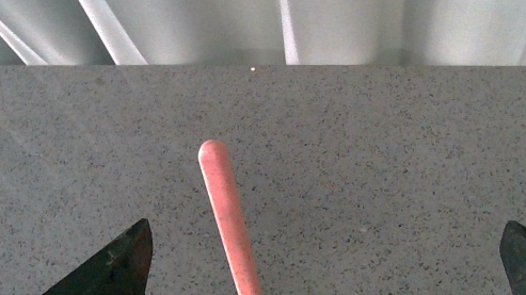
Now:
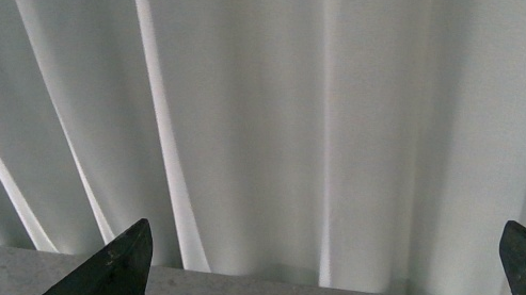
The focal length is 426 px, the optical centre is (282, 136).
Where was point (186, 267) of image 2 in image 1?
[116, 62]
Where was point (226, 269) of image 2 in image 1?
[165, 58]
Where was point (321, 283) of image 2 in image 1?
[288, 58]
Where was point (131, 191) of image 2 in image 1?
out of view
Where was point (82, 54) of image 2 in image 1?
out of view
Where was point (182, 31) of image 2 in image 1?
out of view
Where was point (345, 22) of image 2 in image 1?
out of view
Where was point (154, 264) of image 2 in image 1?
[77, 63]
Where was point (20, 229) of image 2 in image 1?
out of view
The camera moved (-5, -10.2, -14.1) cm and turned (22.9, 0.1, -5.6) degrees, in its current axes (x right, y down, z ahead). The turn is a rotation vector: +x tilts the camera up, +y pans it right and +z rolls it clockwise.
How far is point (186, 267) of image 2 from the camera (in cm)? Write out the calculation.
Match in image 1: (116, 62)
Lens distortion: small
Corrected for the turn = (116, 62) rotated by (-22.9, -0.1, 5.6) degrees = (114, 218)
Parallax in x = 114 - 186 = -72 px
Pixels from centre = 114 - 282 = -168 px
Depth = (focal length * move right - pixels from centre * move ahead) / parallax = (426 * (-5) - (-168) * (-14.1)) / (-72) = (-2130 - 2368.8) / (-72) = -4498.8 / (-72) = 62.5 cm
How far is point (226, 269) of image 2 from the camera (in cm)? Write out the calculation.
Match in image 1: (165, 58)
Lens distortion: small
Corrected for the turn = (165, 58) rotated by (-22.9, -0.1, 5.6) degrees = (164, 219)
Parallax in x = 164 - 226 = -62 px
Pixels from centre = 164 - 282 = -118 px
Depth = (focal length * move right - pixels from centre * move ahead) / parallax = (426 * (-5) - (-118) * (-14.1)) / (-62) = (-2130 - 1663.8) / (-62) = -3793.8 / (-62) = 61.2 cm
